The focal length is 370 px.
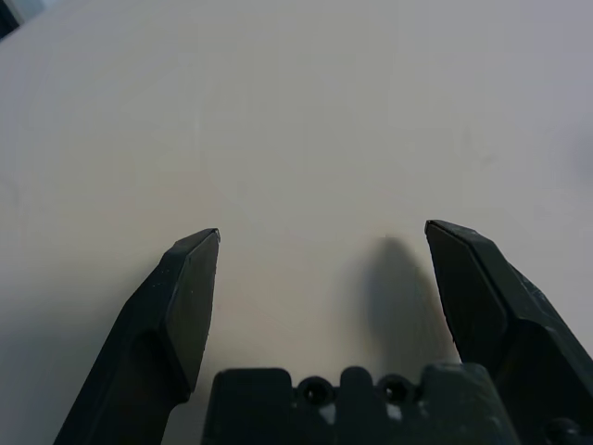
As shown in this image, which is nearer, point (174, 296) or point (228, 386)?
point (228, 386)

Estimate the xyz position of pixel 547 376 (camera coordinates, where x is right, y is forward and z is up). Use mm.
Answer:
(48, 70, -29)

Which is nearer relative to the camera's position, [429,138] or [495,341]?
[495,341]

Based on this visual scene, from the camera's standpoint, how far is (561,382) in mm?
66

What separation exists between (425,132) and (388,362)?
12.8 cm

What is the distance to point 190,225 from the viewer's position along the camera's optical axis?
16.5cm

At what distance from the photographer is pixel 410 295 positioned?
0.137 metres

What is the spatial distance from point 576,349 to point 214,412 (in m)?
0.066

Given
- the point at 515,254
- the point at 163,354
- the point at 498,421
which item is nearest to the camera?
the point at 498,421

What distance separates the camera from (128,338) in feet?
0.239

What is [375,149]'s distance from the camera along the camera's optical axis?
193 mm

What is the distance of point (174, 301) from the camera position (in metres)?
0.084

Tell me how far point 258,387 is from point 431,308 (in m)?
0.092

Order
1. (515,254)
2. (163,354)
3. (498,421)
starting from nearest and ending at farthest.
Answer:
(498,421)
(163,354)
(515,254)

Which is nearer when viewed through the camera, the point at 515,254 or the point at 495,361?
the point at 495,361

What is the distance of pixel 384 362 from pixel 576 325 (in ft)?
0.224

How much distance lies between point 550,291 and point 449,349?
0.047 metres

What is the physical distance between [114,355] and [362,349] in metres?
0.081

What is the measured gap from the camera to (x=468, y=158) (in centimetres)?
18.2

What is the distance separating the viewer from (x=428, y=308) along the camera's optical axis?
5.24 inches

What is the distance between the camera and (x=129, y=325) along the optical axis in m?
0.076

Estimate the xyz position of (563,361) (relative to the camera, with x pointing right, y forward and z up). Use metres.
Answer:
(0.049, 0.066, -0.025)

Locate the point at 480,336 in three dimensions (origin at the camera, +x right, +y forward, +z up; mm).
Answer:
(44, 87, -27)
